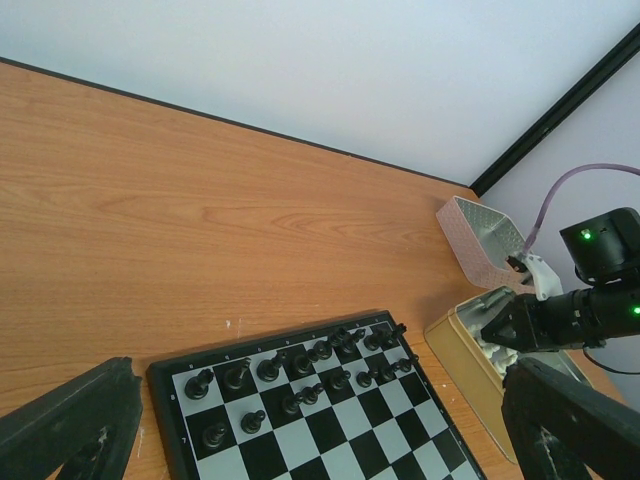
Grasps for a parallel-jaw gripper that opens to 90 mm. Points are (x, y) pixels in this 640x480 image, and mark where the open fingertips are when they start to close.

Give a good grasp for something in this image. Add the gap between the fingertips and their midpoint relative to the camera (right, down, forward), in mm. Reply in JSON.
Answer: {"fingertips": [[193, 404], [205, 366]], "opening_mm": 31, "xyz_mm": [-89, 109, 297]}

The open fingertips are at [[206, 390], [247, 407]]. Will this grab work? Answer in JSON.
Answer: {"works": false, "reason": "misses"}

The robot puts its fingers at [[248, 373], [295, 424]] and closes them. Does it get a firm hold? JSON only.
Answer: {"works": false, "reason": "finger_hits_object"}

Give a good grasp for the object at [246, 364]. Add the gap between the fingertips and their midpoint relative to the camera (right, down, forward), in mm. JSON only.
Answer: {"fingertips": [[218, 363], [257, 378]], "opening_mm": 35, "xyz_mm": [-65, 107, 322]}

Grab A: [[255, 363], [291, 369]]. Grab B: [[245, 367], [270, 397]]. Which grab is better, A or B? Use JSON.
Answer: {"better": "A", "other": "misses"}

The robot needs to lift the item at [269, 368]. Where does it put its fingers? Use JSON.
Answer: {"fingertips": [[259, 354], [285, 381]]}

